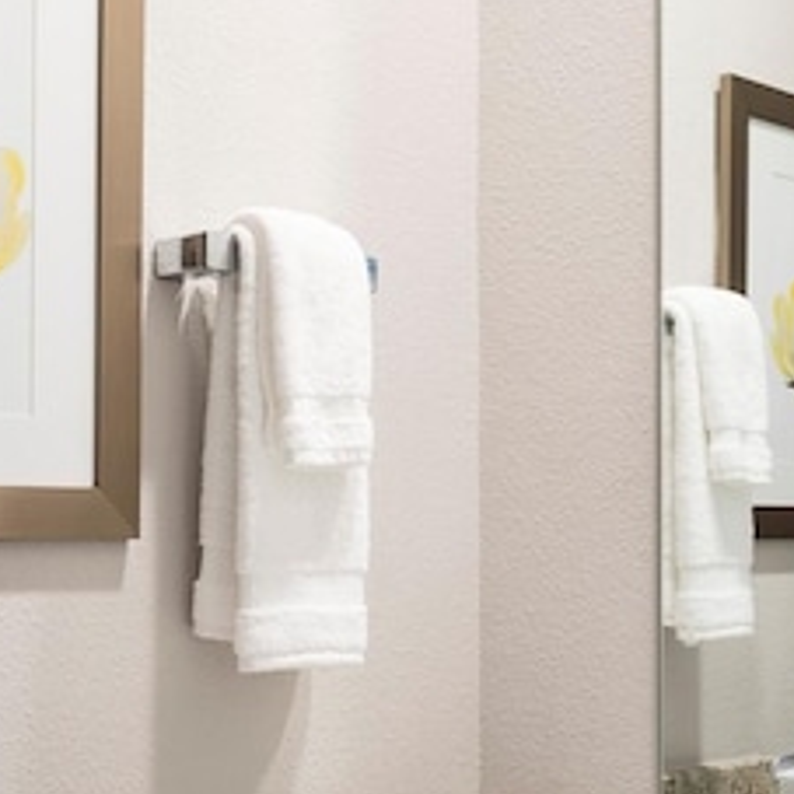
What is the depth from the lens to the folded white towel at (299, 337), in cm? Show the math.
Opposite edges: (291, 210), (348, 468)
Actual size parallel to the image plane ~ 24.6 cm
Size in pixels = sqrt((348 - 291)**2 + (468 - 210)**2) = 264 px
Focal length ~ 1590 px
Distance from the camera = focal length * actual size / size in pixels = 1590 * 24.6 / 264 = 148.2 cm
